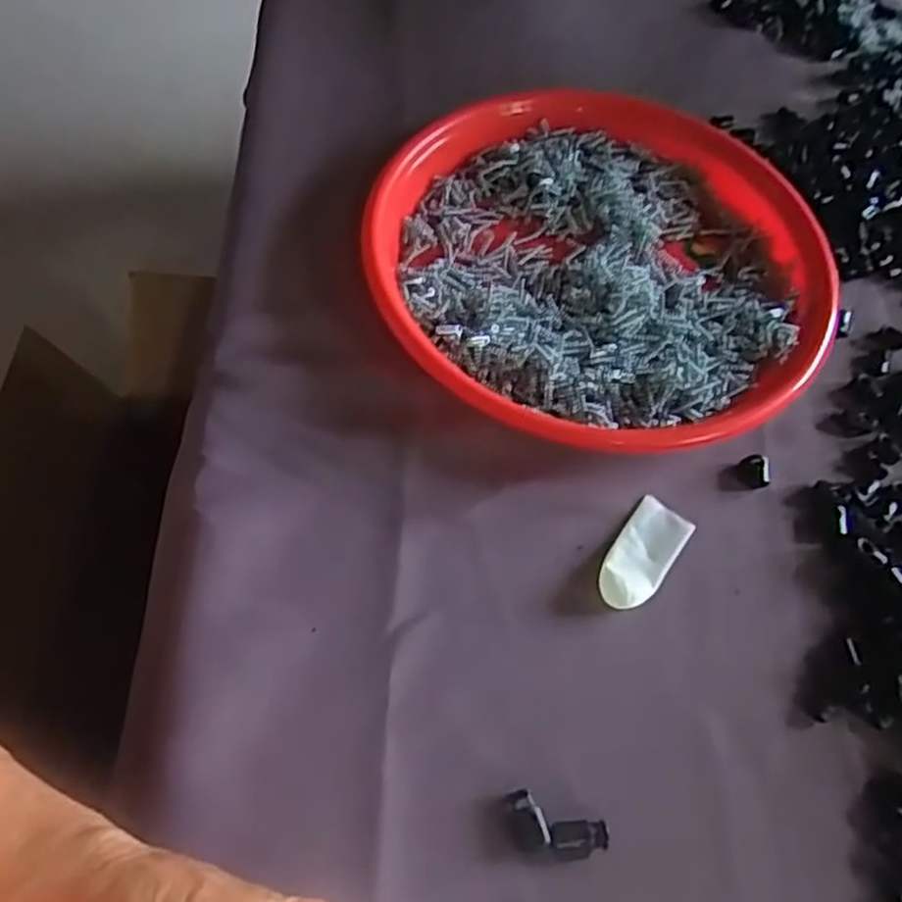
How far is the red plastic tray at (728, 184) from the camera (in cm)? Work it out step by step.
Edges: (364, 270), (839, 273)
Real size ≈ 24.7 cm
Apparent size = √((839 − 364)² + (273 − 270)²) = 475 px
Focal length ≈ 790 px
Distance = focal length × real size / apparent size = 790 × 24.7 / 475 = 41.1 cm
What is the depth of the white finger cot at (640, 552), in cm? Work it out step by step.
Edges: (671, 510), (609, 606)
Real size ≈ 5.0 cm
Apparent size = √((671 − 609)² + (606 − 510)²) = 114 px
Distance = focal length × real size / apparent size = 790 × 5.0 / 114 = 34.6 cm
